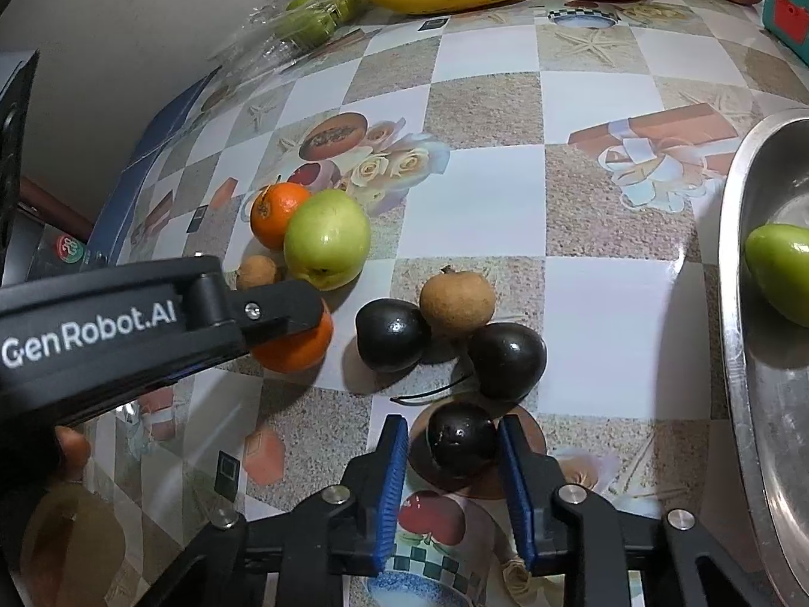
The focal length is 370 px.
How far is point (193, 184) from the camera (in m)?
0.260
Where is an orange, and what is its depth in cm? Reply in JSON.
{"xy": [271, 210], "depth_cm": 16.2}
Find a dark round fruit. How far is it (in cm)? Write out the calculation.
Position in the image: (391, 328)
Endpoints: (357, 337), (430, 332)
Span in pixels = √((430 - 357)² + (337 - 332)²) = 73 px
Actual span ≈ 2.8 cm
Distance = focal length · actual span / span in pixels = 370 · 2.8 / 73 = 14.2 cm
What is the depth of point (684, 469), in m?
0.106
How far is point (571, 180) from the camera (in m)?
0.149
